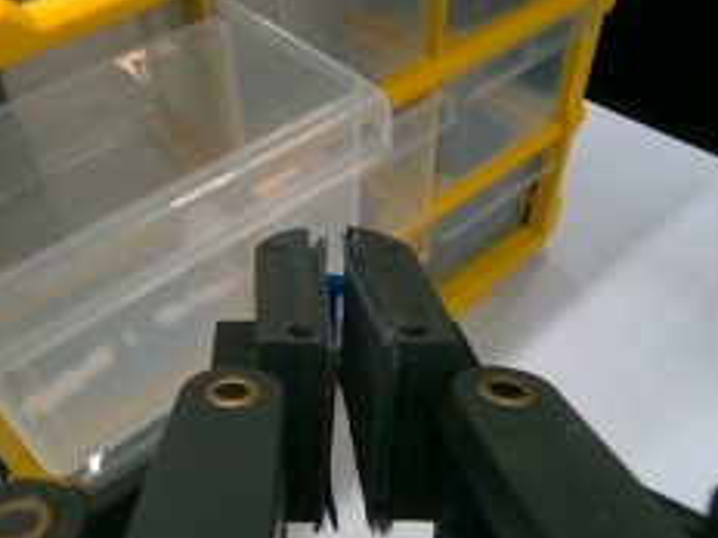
Please give distance of point x=35, y=32 from point x=623, y=233.
1. 18.7 in
2. 34.9 in
Answer: 1
Relative to the camera, is point x=549, y=180 nearer than point x=413, y=397?
1. No
2. Yes
Answer: 1
In terms of depth, which comes first from the camera: point x=623, y=233 or point x=428, y=477?
1. point x=623, y=233
2. point x=428, y=477
Answer: 2
How much is the distance from point x=397, y=338 to point x=428, y=477 (inches)?
Answer: 0.7 in
